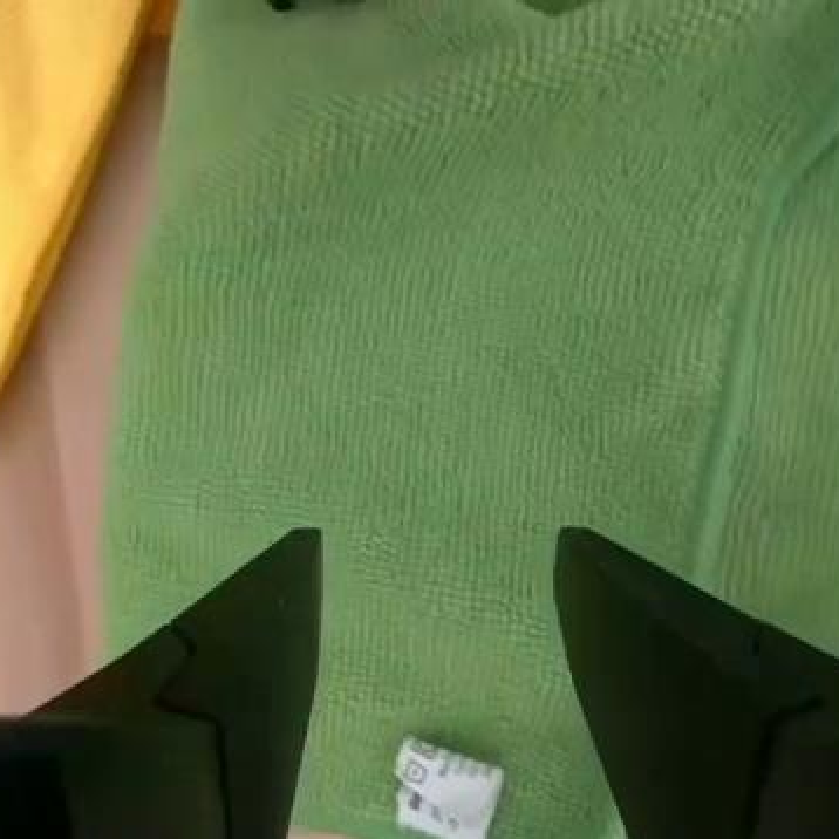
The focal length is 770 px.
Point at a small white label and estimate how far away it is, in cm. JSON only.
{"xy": [444, 786], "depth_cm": 16.6}
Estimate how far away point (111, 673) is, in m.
0.065
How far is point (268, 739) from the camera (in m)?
0.073
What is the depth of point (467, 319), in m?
0.166
